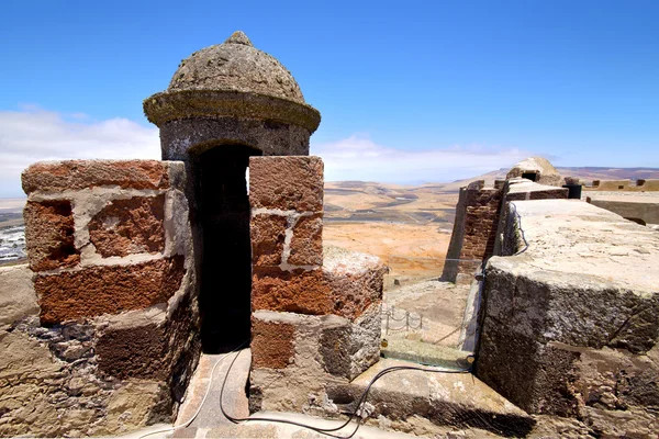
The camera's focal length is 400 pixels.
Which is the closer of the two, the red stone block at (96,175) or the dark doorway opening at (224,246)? red stone block
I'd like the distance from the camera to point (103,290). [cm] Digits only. 159.3
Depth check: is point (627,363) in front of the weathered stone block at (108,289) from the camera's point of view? yes
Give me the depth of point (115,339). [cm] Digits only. 162.5
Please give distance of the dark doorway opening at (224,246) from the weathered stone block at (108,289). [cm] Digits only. 158.1
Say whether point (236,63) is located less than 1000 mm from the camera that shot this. no
